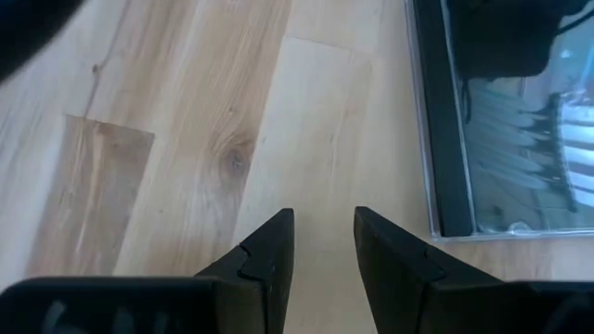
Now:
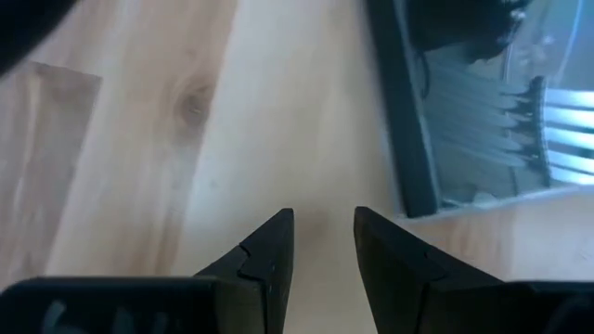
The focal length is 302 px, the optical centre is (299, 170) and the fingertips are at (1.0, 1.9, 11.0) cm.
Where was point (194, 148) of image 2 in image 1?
[236, 200]
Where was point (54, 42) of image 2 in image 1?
[115, 104]
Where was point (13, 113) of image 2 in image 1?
[79, 168]
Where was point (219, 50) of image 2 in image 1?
[259, 107]
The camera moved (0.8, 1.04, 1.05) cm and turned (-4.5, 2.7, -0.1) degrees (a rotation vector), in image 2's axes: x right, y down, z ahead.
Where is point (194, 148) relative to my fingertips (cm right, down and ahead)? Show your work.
In image 1: (236, 200)
Lens distortion: small
With the camera's turn undone = (236, 200) rotated by (4.5, -2.7, 0.1) degrees = (221, 176)
Shift in y = 176 - 148 = 28 px
Pixels from centre = 176 - 170 = 6 px
Depth = (focal length · move down - pixels from centre · move ahead) / shift = (302 · 1.04 - 6 · 1.05) / 28 = (314.08 - 6.3) / 28 = 307.78 / 28 = 11.0 cm
Right of the camera = (x - centre x) · depth / focal length = (194 - 299) · 11.0 / 302 = -3.8 cm
Down from the camera = (y - centre y) · depth / focal length = (148 - 170) · 11.0 / 302 = -0.8 cm
From the fingertips = (right, down, depth) - fingertips = (-3.8, -0.8, 11.0) - (1.0, 1.9, 11.0) = (-4.8, -2.7, 0.0) cm
Would the fingertips close on that exact spot? no
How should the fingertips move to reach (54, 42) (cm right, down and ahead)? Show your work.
In image 1: (115, 104)
Lens distortion: small
With the camera's turn undone = (115, 104) rotated by (4.5, -2.7, 0.1) degrees = (91, 76)
Shift in x = 91 - 54 = 37 px
Pixels from centre = 91 - 299 = -208 px
Depth = (focal length · move right - pixels from centre · move ahead) / shift = (302 · 0.8 - (-208) · 1.05) / 37 = (241.6 - (-218.4)) / 37 = 460 / 37 = 12.4 cm
Right of the camera = (x - centre x) · depth / focal length = (54 - 299) · 12.4 / 302 = -10.1 cm
Down from the camera = (y - centre y) · depth / focal length = (42 - 170) · 12.4 / 302 = -5.3 cm
From the fingertips = (right, down, depth) - fingertips = (-10.1, -5.3, 12.4) - (1.0, 1.9, 11.0) = (-11.1, -7.2, 1.4) cm
Would the fingertips close on that exact spot? no
